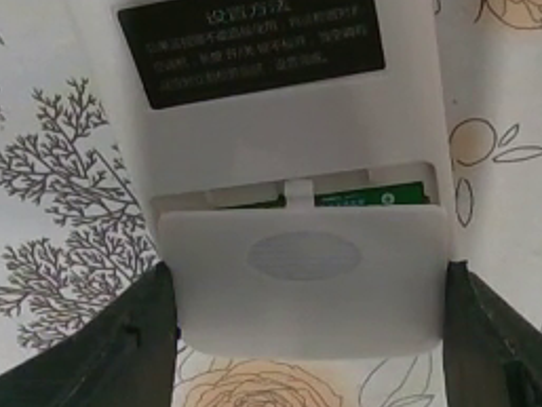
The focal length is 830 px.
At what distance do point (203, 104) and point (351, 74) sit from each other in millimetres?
23

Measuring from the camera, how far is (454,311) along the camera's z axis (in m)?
0.128

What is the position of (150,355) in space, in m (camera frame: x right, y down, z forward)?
(-0.017, 0.021, 0.117)

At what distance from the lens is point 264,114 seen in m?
0.127

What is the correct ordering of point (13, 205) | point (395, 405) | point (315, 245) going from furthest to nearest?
1. point (395, 405)
2. point (13, 205)
3. point (315, 245)

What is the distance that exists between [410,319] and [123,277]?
0.060m

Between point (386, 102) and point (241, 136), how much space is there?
0.023m

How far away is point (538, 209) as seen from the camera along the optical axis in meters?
0.158

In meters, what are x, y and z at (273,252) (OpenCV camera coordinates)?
(0.001, 0.008, 0.141)

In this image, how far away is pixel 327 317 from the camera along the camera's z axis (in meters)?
0.149

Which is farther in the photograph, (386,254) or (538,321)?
(538,321)

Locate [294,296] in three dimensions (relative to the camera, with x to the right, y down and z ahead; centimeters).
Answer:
(0.4, 1.6, 14.7)

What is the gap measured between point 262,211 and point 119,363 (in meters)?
0.044

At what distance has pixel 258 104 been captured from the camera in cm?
12.7

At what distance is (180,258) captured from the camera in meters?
0.144

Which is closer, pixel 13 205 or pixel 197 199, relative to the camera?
pixel 197 199

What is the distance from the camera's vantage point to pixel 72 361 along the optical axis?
0.101 meters

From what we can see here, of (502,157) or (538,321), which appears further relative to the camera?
(538,321)

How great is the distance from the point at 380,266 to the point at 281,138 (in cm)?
3.0

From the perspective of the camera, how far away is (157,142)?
132 millimetres

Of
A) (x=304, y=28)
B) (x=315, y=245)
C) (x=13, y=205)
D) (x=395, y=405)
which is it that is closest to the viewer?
(x=304, y=28)

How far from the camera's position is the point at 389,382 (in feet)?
0.613

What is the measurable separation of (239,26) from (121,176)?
0.165 ft
